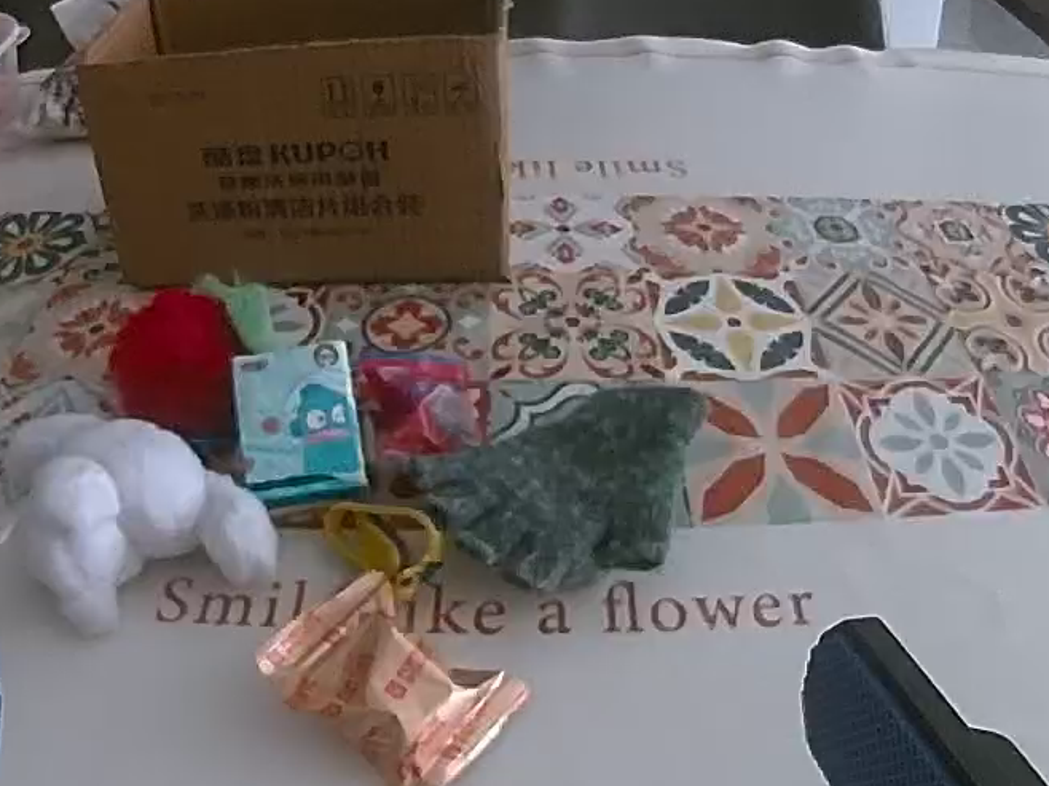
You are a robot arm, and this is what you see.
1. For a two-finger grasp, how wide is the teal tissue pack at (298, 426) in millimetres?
It measures about 54 mm.
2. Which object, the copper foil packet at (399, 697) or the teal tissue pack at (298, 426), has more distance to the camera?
The teal tissue pack is farther.
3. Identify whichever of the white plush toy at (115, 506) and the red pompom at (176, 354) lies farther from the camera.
The more distant is the red pompom.
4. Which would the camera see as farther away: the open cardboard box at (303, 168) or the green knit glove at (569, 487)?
The open cardboard box, by depth.
